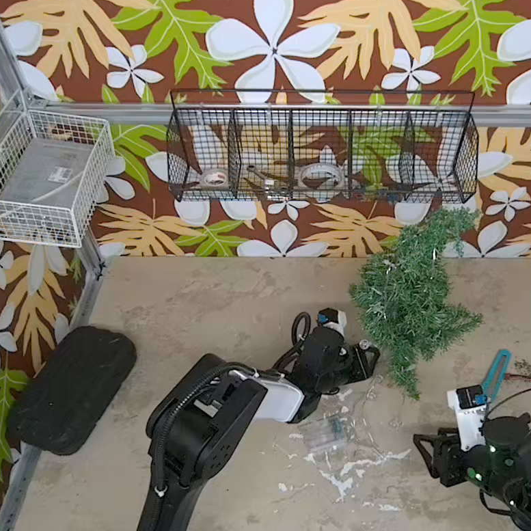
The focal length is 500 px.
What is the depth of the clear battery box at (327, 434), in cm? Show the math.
Endpoints: (303, 441), (351, 427)
Real size ≈ 9.4 cm
Size in pixels = √((351 − 303)² + (441 − 427)²) = 50 px
Distance = focal length × real size / size in pixels = 500 × 9.4 / 50 = 94.0 cm
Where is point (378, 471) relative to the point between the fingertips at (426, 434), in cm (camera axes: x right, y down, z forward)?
-7.0, 8.2, 6.3
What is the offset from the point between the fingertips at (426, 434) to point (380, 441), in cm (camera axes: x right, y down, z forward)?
-6.1, 3.8, 10.4
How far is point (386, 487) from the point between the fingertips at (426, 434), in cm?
13.0
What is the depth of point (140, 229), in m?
1.21
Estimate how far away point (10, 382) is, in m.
0.92
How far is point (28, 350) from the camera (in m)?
0.99
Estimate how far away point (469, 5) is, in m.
0.82
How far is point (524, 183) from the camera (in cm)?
109.8
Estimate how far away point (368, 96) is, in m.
0.94
